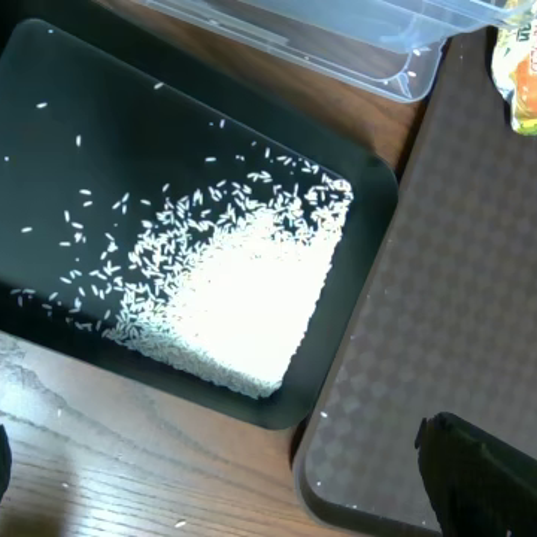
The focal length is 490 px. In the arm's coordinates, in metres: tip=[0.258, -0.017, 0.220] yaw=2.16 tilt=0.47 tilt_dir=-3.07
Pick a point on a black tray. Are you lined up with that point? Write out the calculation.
Black tray: at (82, 61)
Spot straight below the gripper: (124, 302)
Gap right in the picture: about -0.026 m
Gap up in the picture: about 0.152 m
Picture right, in the arm's axes = (cos(yaw), sin(yaw)) = (cos(2.16), sin(2.16)) = (-0.556, 0.831)
Picture up, in the arm's axes = (-sin(yaw), cos(yaw)) = (-0.831, -0.556)
Move = gap right * picture right + gap up * picture up = -0.026 * (-0.556, 0.831) + 0.152 * (-0.831, -0.556) = (-0.112, -0.106) m
Target = tip + move = (0.258, -0.017) + (-0.112, -0.106) = (0.146, -0.123) m
Distance to move = sqrt((-0.112)^2 + (-0.106)^2) = 0.154 m
Lined up (within 0.02 m)? 0.154 >= 0.02, so no
